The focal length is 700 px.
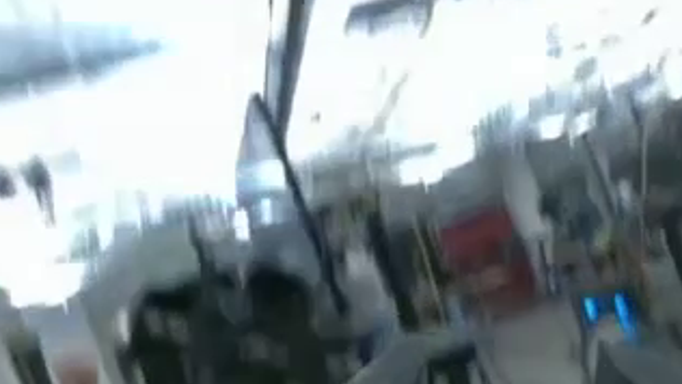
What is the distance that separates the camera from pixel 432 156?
4.399 m

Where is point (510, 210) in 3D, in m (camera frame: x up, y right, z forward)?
(-0.115, 1.074, 4.326)

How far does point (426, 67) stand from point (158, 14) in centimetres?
156.6

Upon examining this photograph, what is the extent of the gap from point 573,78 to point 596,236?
1.004 metres

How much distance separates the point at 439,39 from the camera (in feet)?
14.401

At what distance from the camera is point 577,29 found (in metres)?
4.282

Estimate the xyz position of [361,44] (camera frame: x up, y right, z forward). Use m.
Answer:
(0.901, 0.145, 4.403)

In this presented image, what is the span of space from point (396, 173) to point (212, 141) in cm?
115.0

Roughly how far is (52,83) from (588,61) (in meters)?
3.055

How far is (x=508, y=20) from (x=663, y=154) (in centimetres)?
129.3

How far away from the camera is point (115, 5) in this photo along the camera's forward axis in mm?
3717

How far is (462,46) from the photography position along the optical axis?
4.371 meters

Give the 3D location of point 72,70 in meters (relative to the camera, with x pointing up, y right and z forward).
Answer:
(0.621, -1.364, 3.914)

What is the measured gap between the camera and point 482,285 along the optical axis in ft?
14.150

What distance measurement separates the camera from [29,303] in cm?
387.2

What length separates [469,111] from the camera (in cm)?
438.0

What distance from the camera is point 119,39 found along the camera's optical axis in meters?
3.854

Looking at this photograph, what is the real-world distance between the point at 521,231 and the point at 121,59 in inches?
97.46
